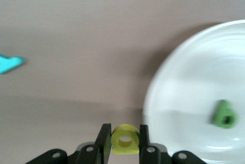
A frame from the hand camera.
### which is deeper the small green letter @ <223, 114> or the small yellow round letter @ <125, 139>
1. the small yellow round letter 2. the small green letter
2. the small green letter

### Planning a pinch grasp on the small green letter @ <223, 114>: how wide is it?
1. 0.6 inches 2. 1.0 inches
2. 1.0 inches

